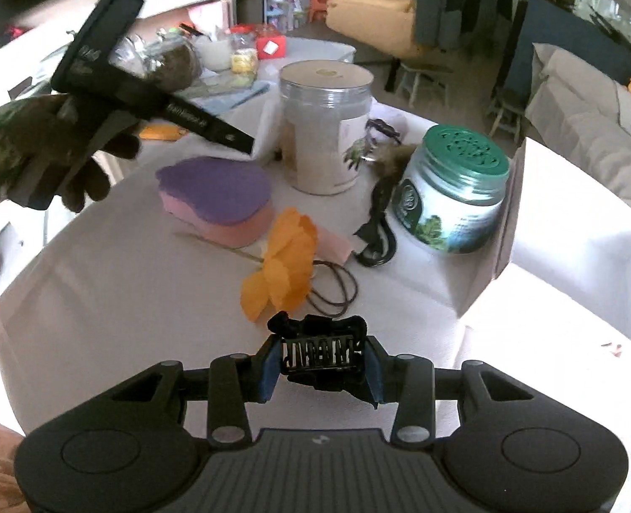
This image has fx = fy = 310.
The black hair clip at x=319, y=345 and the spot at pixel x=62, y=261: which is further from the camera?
the spot at pixel x=62, y=261
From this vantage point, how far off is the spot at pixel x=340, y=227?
0.25 meters
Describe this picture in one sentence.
A black gripper holds a black hair clip over a white-covered table with jars, an orange flower, a purple and pink sponge-like item and a white box, while a gloved hand holds another black device at the left.
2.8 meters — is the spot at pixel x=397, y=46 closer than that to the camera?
yes
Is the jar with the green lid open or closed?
Closed, with its lid on
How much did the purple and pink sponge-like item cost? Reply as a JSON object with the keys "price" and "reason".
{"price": null, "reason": "The photo can't show what it cost."}
